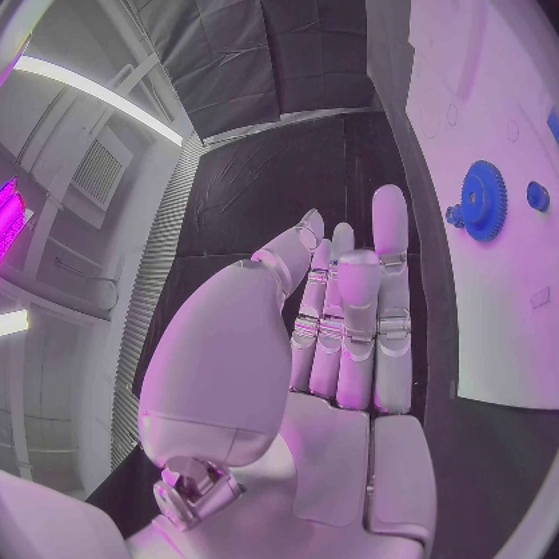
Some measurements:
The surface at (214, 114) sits 104.3 centimeters from the camera.
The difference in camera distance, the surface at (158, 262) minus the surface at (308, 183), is 25.5 centimeters.
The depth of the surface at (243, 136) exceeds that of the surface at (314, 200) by 36.2 centimeters.
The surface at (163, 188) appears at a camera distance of 141.5 centimeters.
